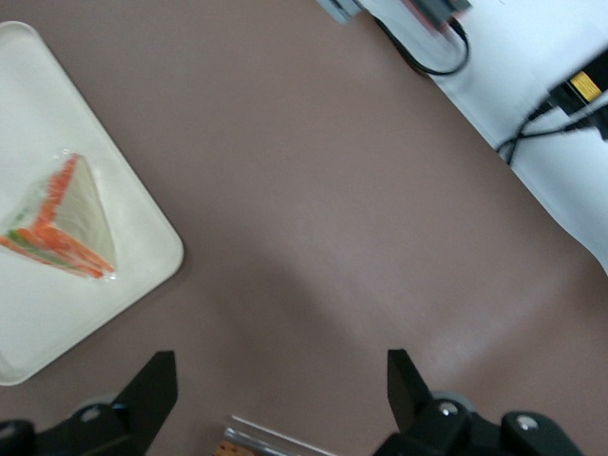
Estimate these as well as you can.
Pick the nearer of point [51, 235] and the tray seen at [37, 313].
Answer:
point [51, 235]
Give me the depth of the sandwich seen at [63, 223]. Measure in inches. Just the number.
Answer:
14
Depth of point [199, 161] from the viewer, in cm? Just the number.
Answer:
45
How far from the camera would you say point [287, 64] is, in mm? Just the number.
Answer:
463
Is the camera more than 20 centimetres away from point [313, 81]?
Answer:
Yes.
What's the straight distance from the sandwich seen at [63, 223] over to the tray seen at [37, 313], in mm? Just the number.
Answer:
149
